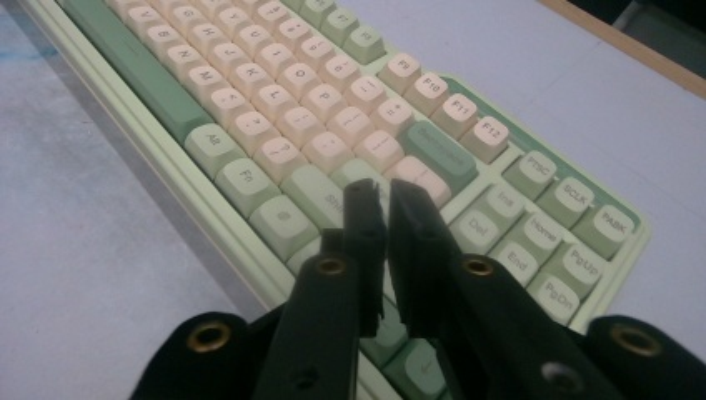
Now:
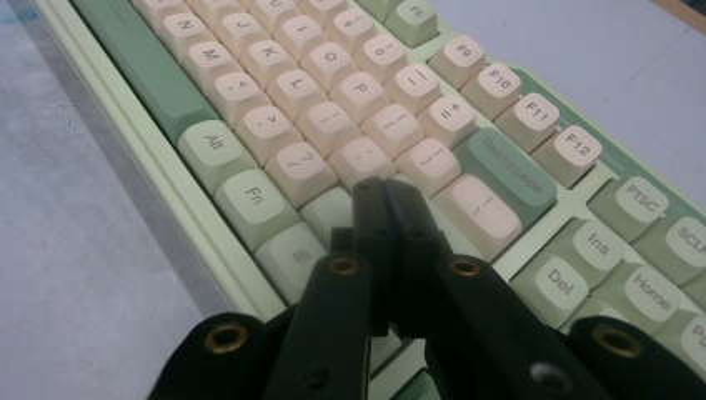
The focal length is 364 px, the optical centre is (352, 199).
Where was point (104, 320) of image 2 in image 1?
[133, 279]
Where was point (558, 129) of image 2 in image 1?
[478, 119]
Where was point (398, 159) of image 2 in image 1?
[355, 147]
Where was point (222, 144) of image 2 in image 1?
[219, 140]
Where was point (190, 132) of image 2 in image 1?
[194, 133]
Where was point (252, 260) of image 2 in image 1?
[247, 225]
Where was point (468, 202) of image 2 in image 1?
[408, 174]
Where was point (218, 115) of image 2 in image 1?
[215, 121]
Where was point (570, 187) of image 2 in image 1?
[489, 163]
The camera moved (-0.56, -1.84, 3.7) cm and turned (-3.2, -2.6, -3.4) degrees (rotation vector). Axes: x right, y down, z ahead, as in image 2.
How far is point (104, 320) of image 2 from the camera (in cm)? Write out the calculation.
In image 1: (133, 279)
Lens distortion: small
With the camera's turn undone = (133, 279) rotated by (3.2, 2.6, 3.4) degrees = (153, 244)
Disparity in y = 244 - 320 = -76 px
Pixels from centre = 244 - 199 = 45 px
Depth = (focal length * move down - pixels from centre * move ahead) / disparity = (364 * (-1.84) - 45 * 3.7) / (-76) = (-669.76 - 166.5) / (-76) = -836.26 / (-76) = 11.0 cm
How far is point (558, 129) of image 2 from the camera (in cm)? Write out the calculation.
In image 1: (478, 119)
Lens distortion: small
With the camera's turn undone = (478, 119) rotated by (3.2, 2.6, 3.4) degrees = (504, 104)
Disparity in x = 504 - 558 = -54 px
Pixels from centre = 504 - 352 = 152 px
Depth = (focal length * move right - pixels from centre * move ahead) / disparity = (364 * (-0.56) - 152 * 3.7) / (-54) = (-203.84 - 562.4) / (-54) = -766.24 / (-54) = 14.2 cm
